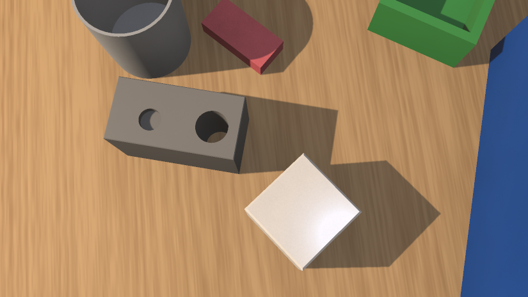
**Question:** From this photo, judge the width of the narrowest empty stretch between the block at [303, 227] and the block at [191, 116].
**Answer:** Around 1 inch.

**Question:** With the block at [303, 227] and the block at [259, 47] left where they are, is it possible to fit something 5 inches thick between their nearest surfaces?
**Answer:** No.

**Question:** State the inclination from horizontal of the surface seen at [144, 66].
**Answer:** Around 89°.

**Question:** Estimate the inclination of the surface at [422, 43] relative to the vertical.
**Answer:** Around 0°.

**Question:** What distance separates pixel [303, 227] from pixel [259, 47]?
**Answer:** Around 5 inches.

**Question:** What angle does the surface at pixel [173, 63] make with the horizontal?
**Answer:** Around 88°.

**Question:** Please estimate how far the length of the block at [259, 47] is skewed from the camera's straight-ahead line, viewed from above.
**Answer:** Around 48°.

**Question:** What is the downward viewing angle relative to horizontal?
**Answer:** Around 78°.

